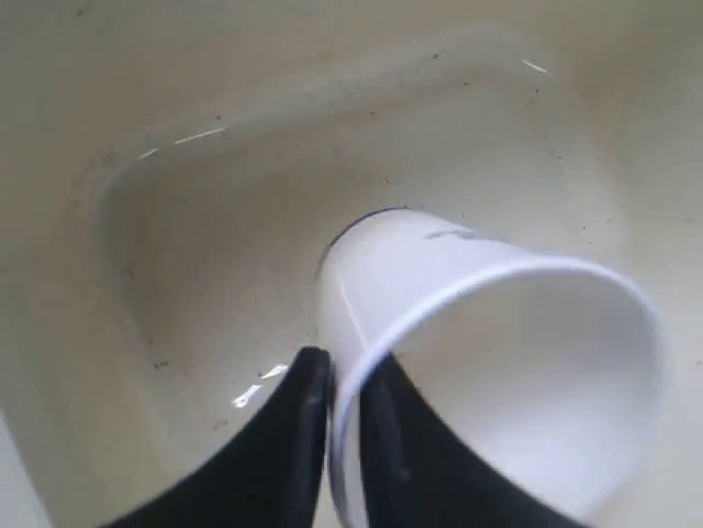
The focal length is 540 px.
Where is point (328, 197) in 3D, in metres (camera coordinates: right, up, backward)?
(-0.009, 0.018, -0.224)

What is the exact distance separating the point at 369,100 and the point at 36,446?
0.597ft

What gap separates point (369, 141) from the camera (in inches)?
9.02

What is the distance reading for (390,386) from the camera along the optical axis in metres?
0.096

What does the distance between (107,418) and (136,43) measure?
0.140 meters

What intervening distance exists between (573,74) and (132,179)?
0.193 meters

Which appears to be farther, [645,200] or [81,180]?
[645,200]

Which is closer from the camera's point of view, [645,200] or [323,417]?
[323,417]

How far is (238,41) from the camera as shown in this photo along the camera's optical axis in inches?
8.35

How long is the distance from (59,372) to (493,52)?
0.712ft

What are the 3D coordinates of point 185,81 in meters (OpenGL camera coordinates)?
(-0.063, 0.061, -0.208)

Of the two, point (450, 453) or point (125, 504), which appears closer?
point (450, 453)

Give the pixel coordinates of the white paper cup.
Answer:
(493,330)

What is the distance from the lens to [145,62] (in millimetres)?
207

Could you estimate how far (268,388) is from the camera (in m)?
0.216

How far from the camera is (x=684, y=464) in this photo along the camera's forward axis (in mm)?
257

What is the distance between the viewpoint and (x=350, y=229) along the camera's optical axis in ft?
0.735

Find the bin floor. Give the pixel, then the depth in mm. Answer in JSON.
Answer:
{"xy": [220, 243], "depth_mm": 213}

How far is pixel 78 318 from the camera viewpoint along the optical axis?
7.85 inches
